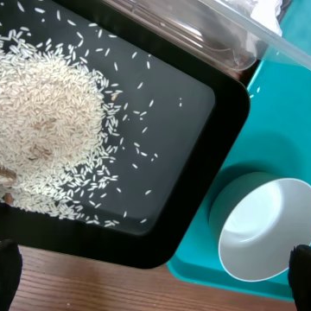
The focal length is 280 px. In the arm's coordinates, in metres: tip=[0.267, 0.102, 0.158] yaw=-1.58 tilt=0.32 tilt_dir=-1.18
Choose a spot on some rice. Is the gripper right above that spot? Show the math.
Rice: pixel (18, 113)
Spot straight below the gripper: (99, 134)
Offset right in the picture ~ -0.062 m
Offset up in the picture ~ 0.021 m
Picture right, in the arm's axes = (cos(yaw), sin(yaw)) = (cos(-1.58), sin(-1.58)) = (-0.009, -1.000)
Picture up, in the arm's axes = (-sin(yaw), cos(yaw)) = (1.000, -0.009)
Move = offset right * picture right + offset up * picture up = -0.062 * (-0.009, -1.000) + 0.021 * (1.000, -0.009) = (0.022, 0.062) m
New position = tip + move = (0.267, 0.102) + (0.022, 0.062) = (0.289, 0.164) m
Distance to move = sqrt(0.022**2 + 0.062**2) = 0.066 m
Lined up (within 0.02 m)? 0.066 >= 0.02, so no
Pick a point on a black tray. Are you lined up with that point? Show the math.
Black tray: pixel (207, 129)
Spot straight below the gripper: (99, 134)
Offset right in the picture ~ 0.103 m
Offset up in the picture ~ -0.002 m
Picture right, in the arm's axes = (cos(yaw), sin(yaw)) = (cos(-1.58), sin(-1.58)) = (-0.009, -1.000)
Picture up, in the arm's axes = (-sin(yaw), cos(yaw)) = (1.000, -0.009)
Move = offset right * picture right + offset up * picture up = 0.103 * (-0.009, -1.000) + (-0.002) * (1.000, -0.009) = (-0.003, -0.103) m
New position = tip + move = (0.267, 0.102) + (-0.003, -0.103) = (0.264, -0.001) m
Distance to move = sqrt((-0.003)**2 + (-0.103)**2) = 0.103 m
Lined up (within 0.02 m)? 0.103 >= 0.02, so no
